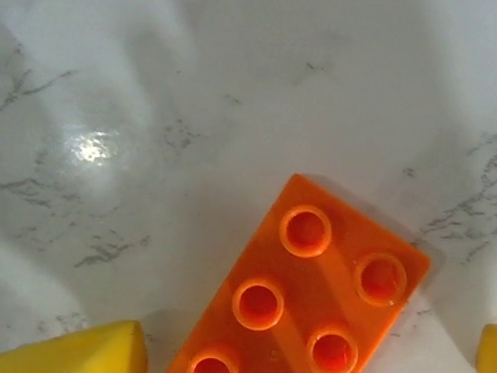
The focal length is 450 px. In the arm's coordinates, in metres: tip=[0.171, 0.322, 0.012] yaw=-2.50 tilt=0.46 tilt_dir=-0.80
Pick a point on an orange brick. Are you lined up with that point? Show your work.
Orange brick: pixel (288, 354)
Where the gripper would land: (312, 347)
Gap right in the picture ≈ -0.004 m
Gap up in the picture ≈ 0.001 m
Picture right, in the arm's axes = (cos(yaw), sin(yaw)) = (cos(-2.50), sin(-2.50)) = (-0.801, -0.598)
Picture up, in the arm's axes = (-sin(yaw), cos(yaw)) = (0.598, -0.801)
Move = gap right × picture right + gap up × picture up = -0.004 × (-0.801, -0.598) + 0.001 × (0.598, -0.801) = (0.004, 0.002) m
New position = tip + move = (0.171, 0.322) + (0.004, 0.002) = (0.175, 0.324) m
Length of the move = √(0.004² + 0.002²) = 0.004 m
Lined up (within 0.02 m)? 0.004 < 0.02, so yes
